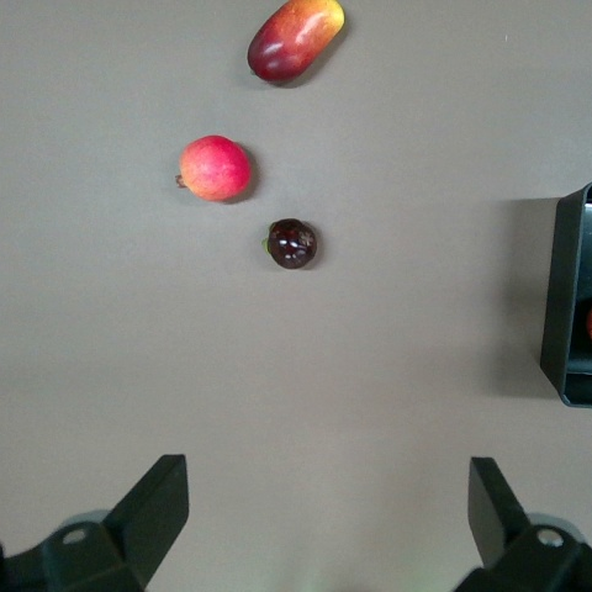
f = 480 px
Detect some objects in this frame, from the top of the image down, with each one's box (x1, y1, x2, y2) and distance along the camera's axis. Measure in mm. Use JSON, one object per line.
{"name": "red apple", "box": [248, 0, 344, 83], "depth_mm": 528}
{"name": "red apple", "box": [176, 136, 252, 201], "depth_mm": 538}

